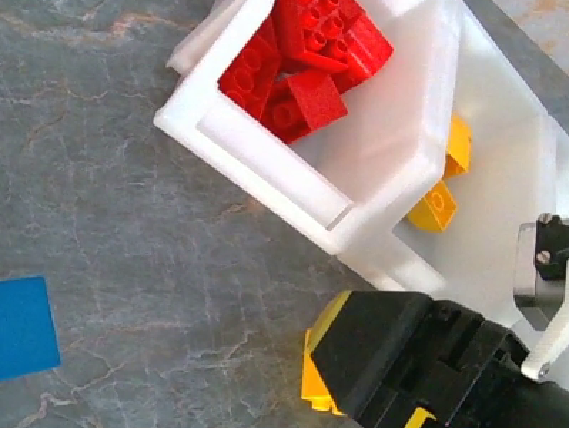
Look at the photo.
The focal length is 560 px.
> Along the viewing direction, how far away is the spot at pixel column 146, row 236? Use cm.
Approximately 25.6 centimetres
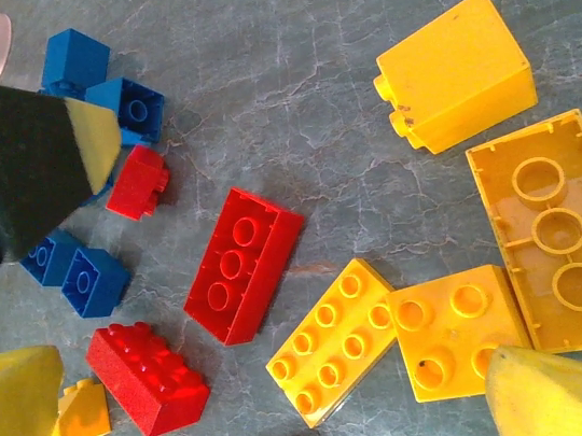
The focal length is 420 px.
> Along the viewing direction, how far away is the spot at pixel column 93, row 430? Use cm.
Approximately 24.4 centimetres
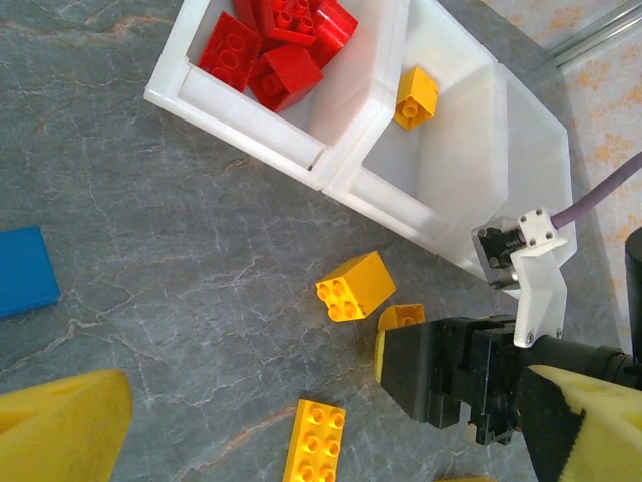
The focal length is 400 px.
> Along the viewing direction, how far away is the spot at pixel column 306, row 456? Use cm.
Approximately 23.4 centimetres
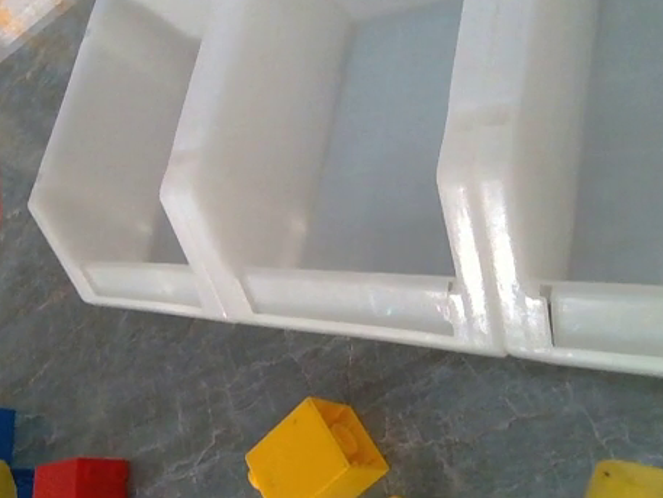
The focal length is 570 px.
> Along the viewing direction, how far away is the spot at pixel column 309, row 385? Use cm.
Approximately 25.4 centimetres
